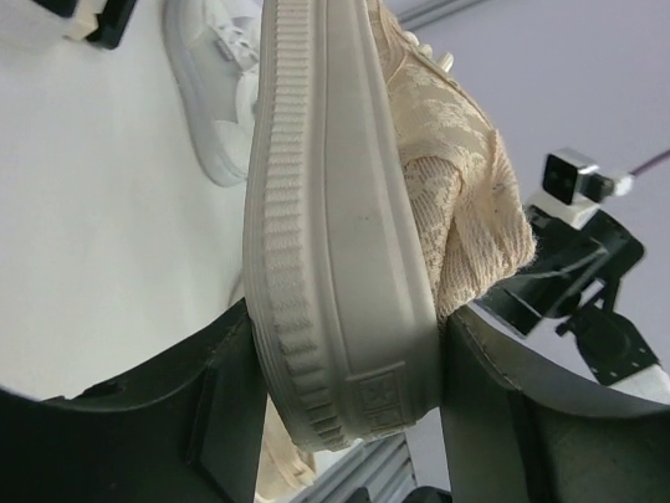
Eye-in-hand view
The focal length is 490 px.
Checking: how far is pixel (x=594, y=167) from pixel (x=50, y=134)? I need it in centimeters. Number only.
45
Checking: how far is pixel (x=461, y=407) from pixel (x=630, y=191)? I need it in centimeters. Number only.
80
Checking: how far is pixel (x=434, y=77) from pixel (x=298, y=190)? I need it in centimeters. Number only.
7
Which would the camera see as farther away: pixel (x=298, y=190) or pixel (x=630, y=191)?
pixel (x=630, y=191)
